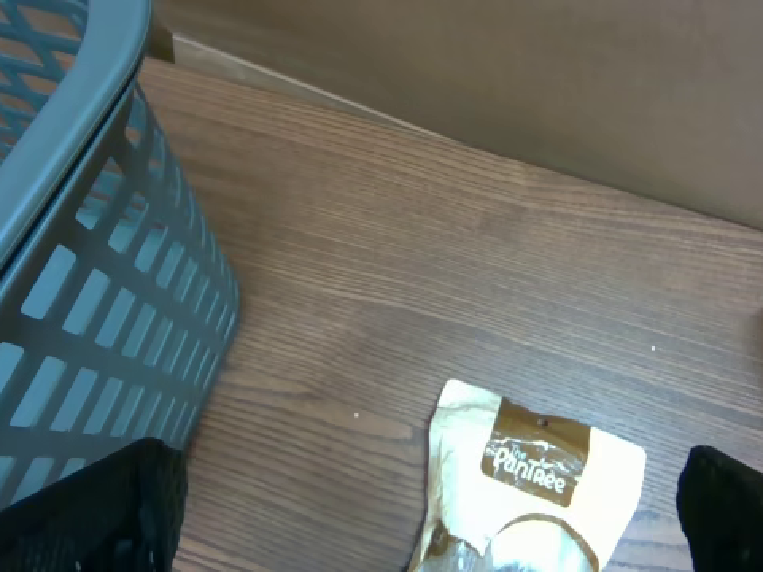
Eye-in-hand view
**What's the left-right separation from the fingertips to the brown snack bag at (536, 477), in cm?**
Estimate: 8 cm to the right.

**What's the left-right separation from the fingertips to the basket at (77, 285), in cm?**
Estimate: 13 cm to the left.

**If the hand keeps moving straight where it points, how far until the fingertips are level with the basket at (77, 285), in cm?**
Around 10 cm forward.

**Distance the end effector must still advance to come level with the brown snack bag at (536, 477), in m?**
0.19 m.

